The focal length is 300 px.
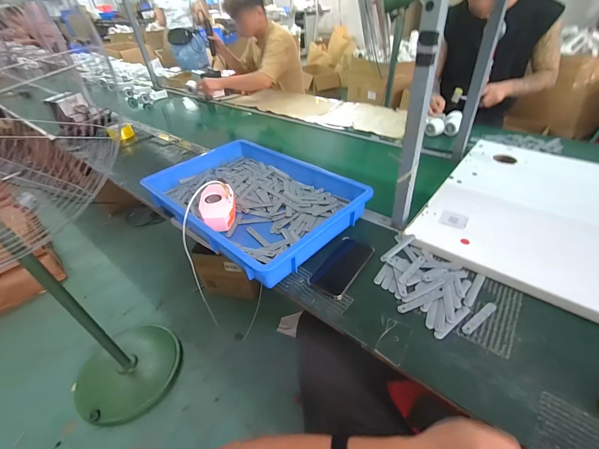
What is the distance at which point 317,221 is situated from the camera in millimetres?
742

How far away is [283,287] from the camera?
0.619 meters

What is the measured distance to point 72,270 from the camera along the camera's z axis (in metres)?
1.715

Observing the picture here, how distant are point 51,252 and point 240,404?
1378 millimetres

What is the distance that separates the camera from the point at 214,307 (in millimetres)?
1379

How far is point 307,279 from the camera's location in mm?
624

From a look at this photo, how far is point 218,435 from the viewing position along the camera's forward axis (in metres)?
1.034

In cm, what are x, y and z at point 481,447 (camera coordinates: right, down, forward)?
(20.7, 25.3, 33.8)

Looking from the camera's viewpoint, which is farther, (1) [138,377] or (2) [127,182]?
(1) [138,377]

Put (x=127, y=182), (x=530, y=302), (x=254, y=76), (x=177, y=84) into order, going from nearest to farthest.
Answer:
(x=530, y=302) < (x=127, y=182) < (x=254, y=76) < (x=177, y=84)

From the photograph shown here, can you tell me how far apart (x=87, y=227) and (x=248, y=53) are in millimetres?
1497

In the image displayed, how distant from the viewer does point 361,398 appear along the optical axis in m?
0.553

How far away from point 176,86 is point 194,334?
5.226ft

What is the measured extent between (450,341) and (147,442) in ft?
3.576

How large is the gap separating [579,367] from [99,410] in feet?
4.672

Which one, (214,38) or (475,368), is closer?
(475,368)

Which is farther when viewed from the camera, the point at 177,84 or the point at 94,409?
the point at 177,84

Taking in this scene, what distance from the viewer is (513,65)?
115.1 cm

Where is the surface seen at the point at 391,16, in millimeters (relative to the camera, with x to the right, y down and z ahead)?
(491, -1115, 1594)

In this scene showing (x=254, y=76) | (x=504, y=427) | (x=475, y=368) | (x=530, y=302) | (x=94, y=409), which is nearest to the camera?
(x=504, y=427)

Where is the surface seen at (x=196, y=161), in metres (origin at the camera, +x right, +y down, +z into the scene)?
(-0.339, -0.207, 0.978)

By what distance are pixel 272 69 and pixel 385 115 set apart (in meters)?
0.694

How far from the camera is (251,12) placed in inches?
58.46
